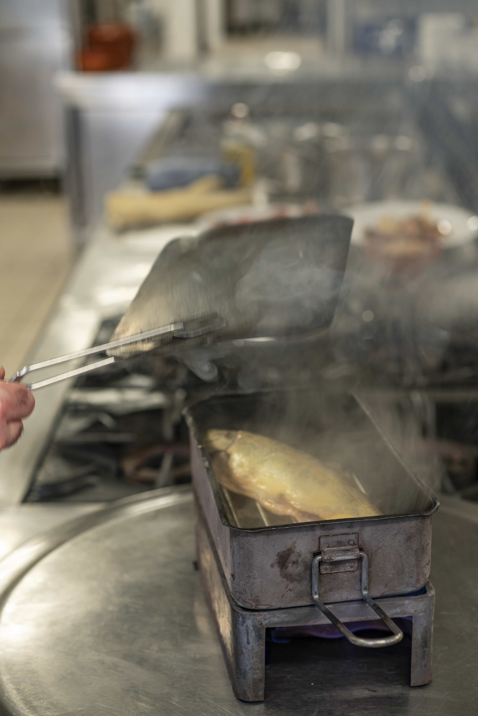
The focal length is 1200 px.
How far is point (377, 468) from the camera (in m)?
1.36
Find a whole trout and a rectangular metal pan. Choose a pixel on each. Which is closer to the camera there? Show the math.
Whole trout: pixel (283, 478), depth: about 130.0 cm
Rectangular metal pan: pixel (291, 544), depth: about 116.9 cm
Comparison: 116.9 < 130.0
Answer: rectangular metal pan
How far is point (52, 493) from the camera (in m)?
1.65
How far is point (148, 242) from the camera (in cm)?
273.6
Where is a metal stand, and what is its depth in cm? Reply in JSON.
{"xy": [256, 622], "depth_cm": 119.4}
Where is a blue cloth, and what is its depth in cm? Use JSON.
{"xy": [188, 172], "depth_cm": 307.9}
